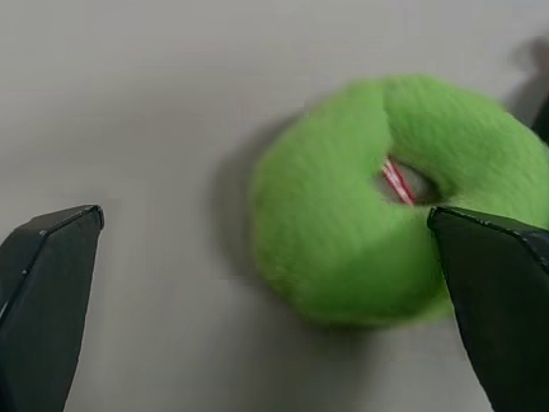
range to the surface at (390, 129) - 12.4 cm
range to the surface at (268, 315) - 11.2 cm
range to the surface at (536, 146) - 12.1 cm
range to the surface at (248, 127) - 13.3 cm
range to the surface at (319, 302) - 10.3 cm
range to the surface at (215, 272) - 11.3 cm
